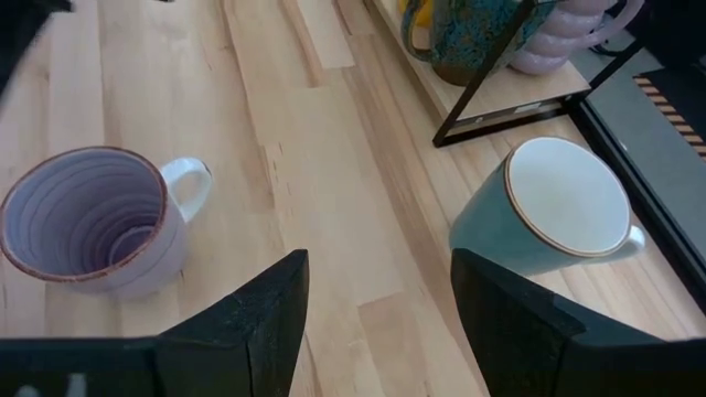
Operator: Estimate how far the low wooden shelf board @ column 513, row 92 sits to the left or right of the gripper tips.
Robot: I'd say 169mm to the right.
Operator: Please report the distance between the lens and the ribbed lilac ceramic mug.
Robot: 267mm.
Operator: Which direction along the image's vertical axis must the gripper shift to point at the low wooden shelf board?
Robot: Shift up, then it points at the low wooden shelf board.
